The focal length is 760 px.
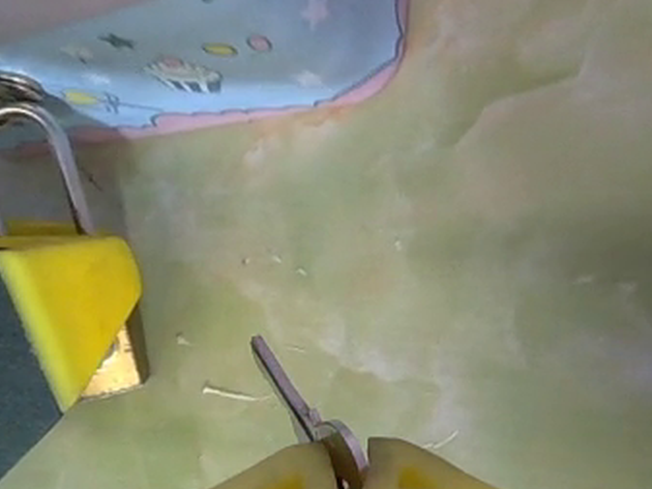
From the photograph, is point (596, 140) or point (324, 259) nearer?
point (596, 140)

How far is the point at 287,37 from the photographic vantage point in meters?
0.138

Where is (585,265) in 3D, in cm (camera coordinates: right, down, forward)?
(4.4, 0.3, 12.7)

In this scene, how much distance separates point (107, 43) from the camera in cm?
14.3

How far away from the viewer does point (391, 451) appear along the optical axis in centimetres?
9.0

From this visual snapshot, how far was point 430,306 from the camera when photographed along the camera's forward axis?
0.145 m

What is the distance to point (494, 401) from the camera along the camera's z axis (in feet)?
0.438

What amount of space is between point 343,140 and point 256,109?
0.023 metres

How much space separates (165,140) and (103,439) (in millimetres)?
80

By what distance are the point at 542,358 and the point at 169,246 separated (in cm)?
10.3

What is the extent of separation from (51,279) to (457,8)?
0.100 metres

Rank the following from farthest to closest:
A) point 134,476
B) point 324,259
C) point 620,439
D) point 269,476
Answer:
1. point 134,476
2. point 324,259
3. point 620,439
4. point 269,476

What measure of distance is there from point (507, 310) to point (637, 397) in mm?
26

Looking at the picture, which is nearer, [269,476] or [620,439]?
[269,476]

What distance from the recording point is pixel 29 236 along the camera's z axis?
0.559 feet

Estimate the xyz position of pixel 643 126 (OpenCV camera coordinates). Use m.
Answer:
(0.054, -0.020, 0.125)

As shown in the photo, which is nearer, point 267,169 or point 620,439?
point 620,439

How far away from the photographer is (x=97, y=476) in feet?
0.640

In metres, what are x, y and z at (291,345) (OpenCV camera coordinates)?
(-0.007, 0.021, 0.164)

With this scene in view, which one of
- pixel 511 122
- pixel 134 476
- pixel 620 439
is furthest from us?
pixel 134 476

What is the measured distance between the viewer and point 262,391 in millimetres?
167

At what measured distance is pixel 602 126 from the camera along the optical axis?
0.425ft
